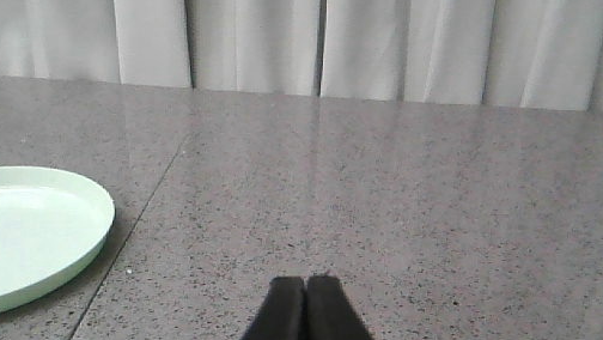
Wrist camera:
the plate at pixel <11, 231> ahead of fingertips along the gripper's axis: 0.293 m.
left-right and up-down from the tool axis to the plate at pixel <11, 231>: 0.215 m left, 0.129 m down.
